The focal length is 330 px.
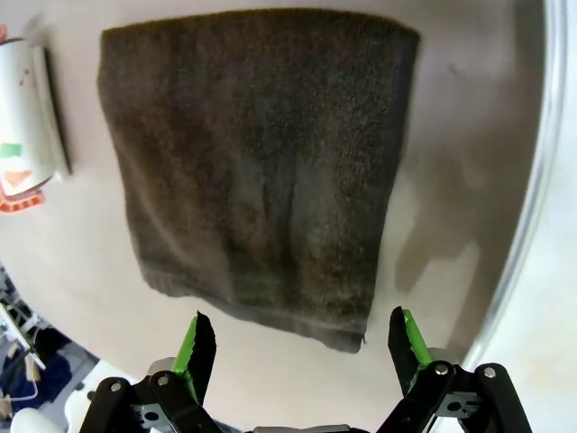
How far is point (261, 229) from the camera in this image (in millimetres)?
156

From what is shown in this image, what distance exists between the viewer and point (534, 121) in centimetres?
9.6

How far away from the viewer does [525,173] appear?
0.106 meters

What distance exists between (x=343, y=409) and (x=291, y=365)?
0.062 metres

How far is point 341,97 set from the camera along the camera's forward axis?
116mm

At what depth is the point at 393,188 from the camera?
0.435 feet

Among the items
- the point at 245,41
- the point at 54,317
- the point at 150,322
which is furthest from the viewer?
the point at 54,317

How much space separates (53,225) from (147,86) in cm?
22.9

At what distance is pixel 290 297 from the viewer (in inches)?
6.53

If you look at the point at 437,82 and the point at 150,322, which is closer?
the point at 437,82

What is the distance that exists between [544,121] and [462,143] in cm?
3.6

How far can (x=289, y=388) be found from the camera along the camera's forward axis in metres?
0.243

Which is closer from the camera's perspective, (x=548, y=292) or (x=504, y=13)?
(x=504, y=13)

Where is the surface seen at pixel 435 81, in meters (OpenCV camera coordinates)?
(0.055, -0.052, 0.106)

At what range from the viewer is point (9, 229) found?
36.8 cm

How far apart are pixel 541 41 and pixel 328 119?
3.59 inches

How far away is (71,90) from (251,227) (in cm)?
16.3

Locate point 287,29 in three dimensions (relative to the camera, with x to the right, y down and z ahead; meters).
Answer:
(0.000, -0.073, 0.110)

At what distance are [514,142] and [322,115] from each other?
0.251 ft

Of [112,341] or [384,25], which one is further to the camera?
[112,341]

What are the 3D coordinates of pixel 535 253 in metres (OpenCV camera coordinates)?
(0.109, 0.013, 0.116)

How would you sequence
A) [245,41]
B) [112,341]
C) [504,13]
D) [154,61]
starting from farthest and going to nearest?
[112,341] > [154,61] > [245,41] > [504,13]

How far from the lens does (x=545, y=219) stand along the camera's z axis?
10.8 cm
